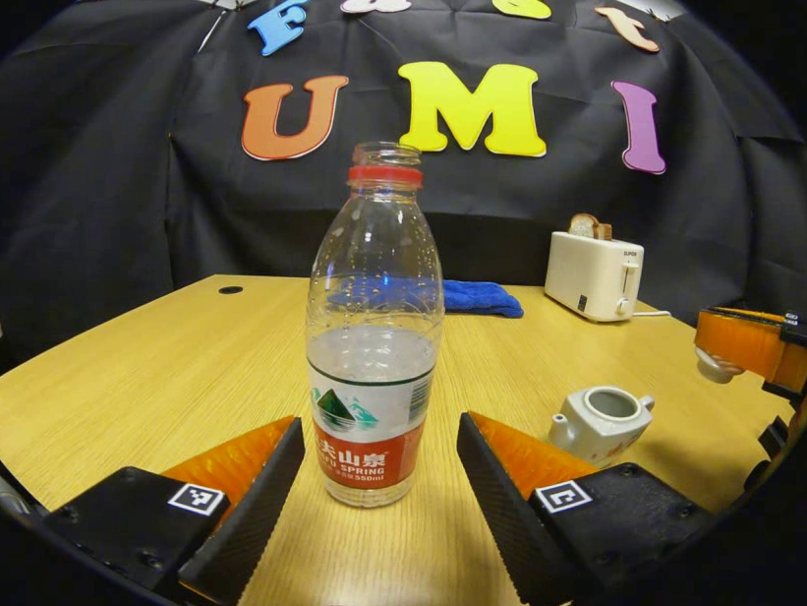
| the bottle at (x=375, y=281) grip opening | 5 cm |
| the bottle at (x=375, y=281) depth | 11 cm |
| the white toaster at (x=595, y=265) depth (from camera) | 43 cm |
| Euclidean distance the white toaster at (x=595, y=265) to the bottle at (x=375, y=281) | 47 cm |
